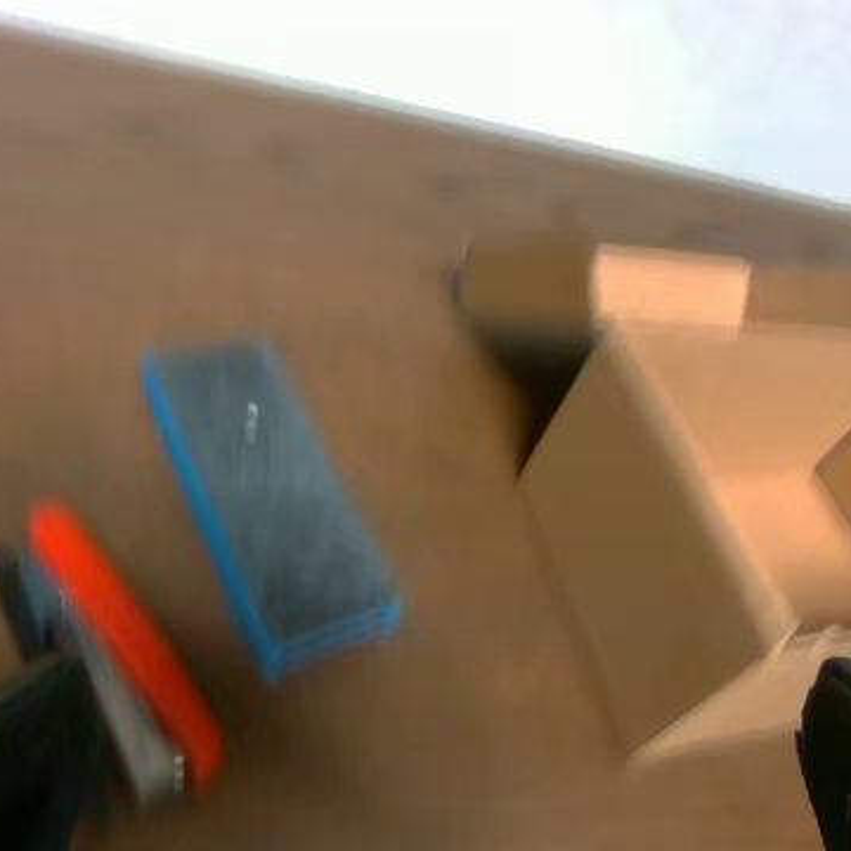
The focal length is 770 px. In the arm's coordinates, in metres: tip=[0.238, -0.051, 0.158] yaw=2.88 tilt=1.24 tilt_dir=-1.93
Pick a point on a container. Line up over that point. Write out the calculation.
Container: at (629, 568)
Spot straight below the gripper: below the picture
Offset right in the picture ≈ 0.112 m
Offset up in the picture ≈ 0.121 m
Picture right, in the arm's axes = (cos(yaw), sin(yaw)) = (cos(2.88), sin(2.88)) = (-0.966, 0.259)
Picture up, in the arm's axes = (-sin(yaw), cos(yaw)) = (-0.259, -0.966)
Move = offset right × picture right + offset up × picture up = 0.112 × (-0.966, 0.259) + 0.121 × (-0.259, -0.966) = (-0.140, -0.088) m
Target = tip + move = (0.238, -0.051) + (-0.140, -0.088) = (0.098, -0.139) m
Distance to move = √((-0.140)² + (-0.088)²) = 0.165 m
Lined up already (within 0.02 m)? 0.165 ≥ 0.02, so no
